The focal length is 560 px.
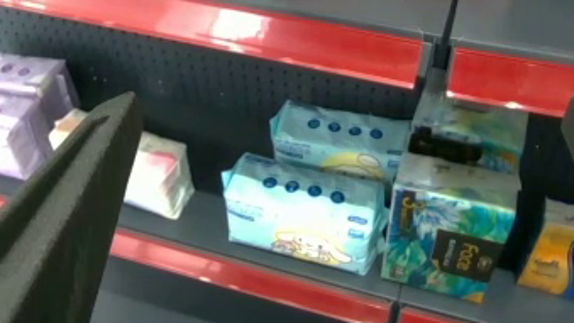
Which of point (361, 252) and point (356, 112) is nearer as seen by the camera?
point (361, 252)

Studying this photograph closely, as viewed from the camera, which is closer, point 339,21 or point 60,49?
point 339,21

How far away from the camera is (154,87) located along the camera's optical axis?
92.7 centimetres

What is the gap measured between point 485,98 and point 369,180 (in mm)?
326

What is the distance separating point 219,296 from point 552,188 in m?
0.651

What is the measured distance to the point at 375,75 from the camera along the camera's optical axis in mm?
447

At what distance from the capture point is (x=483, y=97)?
43.3 centimetres

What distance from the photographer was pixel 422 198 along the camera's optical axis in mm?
608

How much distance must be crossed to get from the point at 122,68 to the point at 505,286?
673mm

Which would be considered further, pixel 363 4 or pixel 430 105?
pixel 430 105

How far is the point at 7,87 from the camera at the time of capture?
2.743 ft

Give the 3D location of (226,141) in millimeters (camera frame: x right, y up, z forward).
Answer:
(-100, 33, 910)

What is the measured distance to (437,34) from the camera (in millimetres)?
432

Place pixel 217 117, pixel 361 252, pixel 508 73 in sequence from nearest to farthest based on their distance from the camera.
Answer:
1. pixel 508 73
2. pixel 361 252
3. pixel 217 117

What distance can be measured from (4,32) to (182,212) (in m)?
0.463

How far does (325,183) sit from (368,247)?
0.098 m

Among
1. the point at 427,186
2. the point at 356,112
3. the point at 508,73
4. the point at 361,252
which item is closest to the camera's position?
the point at 508,73

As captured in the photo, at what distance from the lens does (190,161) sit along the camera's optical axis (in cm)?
89.3

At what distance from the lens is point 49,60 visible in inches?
34.77

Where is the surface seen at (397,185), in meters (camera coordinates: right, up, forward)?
(0.120, -0.026, 0.605)

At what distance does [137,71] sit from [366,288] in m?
0.502

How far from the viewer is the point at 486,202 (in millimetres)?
591

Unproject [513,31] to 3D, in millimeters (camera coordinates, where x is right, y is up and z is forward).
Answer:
(181, 104, 431)
